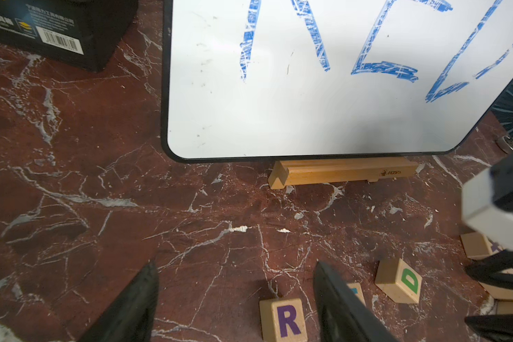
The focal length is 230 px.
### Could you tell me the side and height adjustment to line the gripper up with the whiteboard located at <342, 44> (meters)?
0.089 right, 0.067 up

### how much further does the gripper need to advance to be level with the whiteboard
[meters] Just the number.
0.143

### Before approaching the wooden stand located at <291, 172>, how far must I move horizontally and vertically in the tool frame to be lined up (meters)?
0.056 right, 0.043 down

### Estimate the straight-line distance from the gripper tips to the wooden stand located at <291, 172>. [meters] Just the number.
0.147

